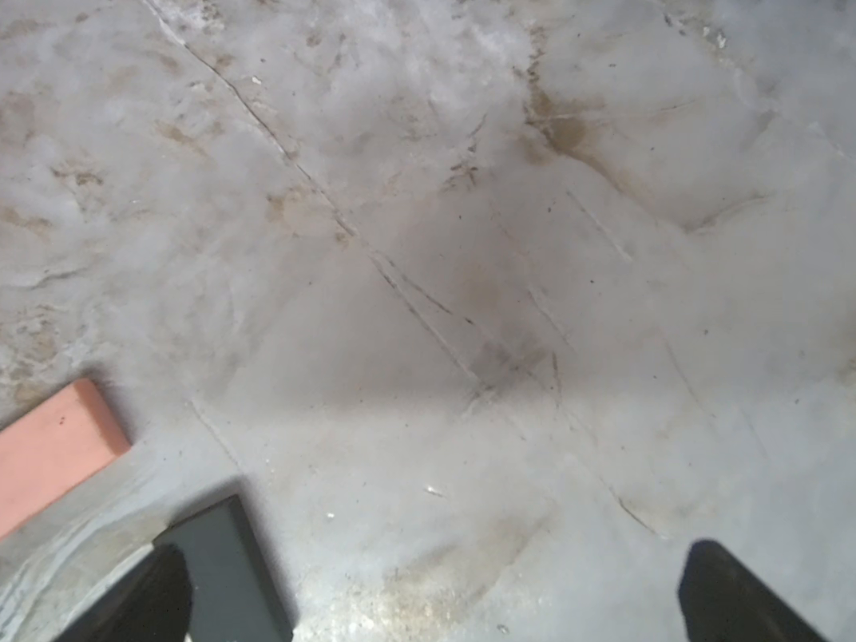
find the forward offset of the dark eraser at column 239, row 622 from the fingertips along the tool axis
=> 34 millimeters
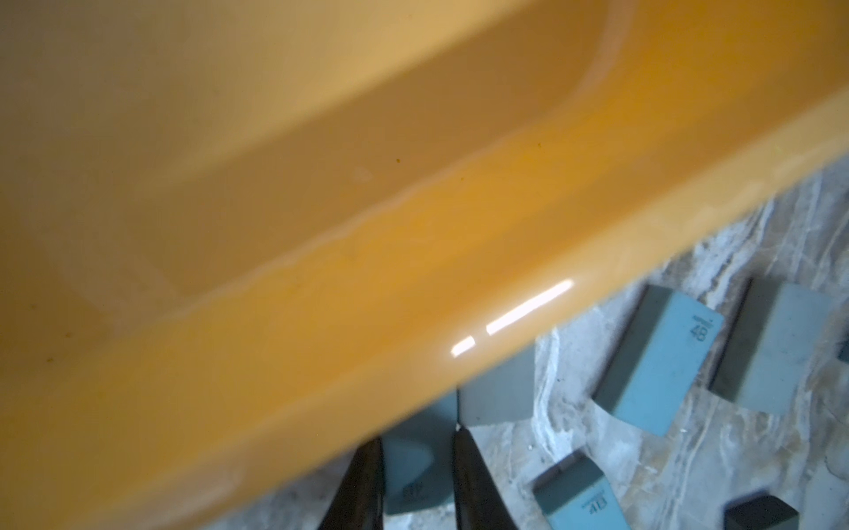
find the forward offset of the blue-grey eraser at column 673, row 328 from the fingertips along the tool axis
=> 16 millimeters
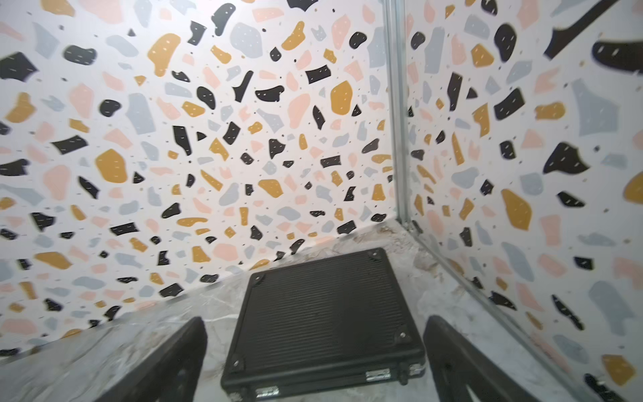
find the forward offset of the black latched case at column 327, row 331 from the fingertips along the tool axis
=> 164 millimeters
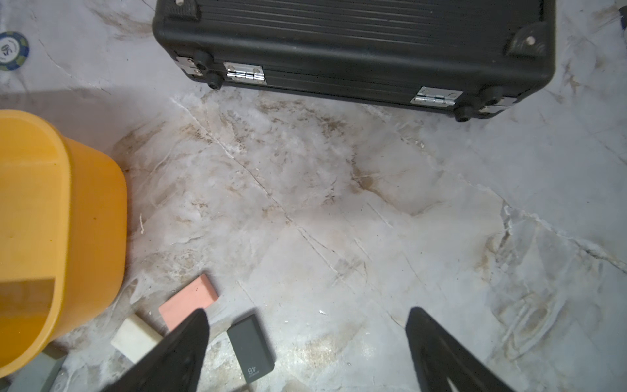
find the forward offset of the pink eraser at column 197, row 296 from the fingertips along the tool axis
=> 72 millimeters
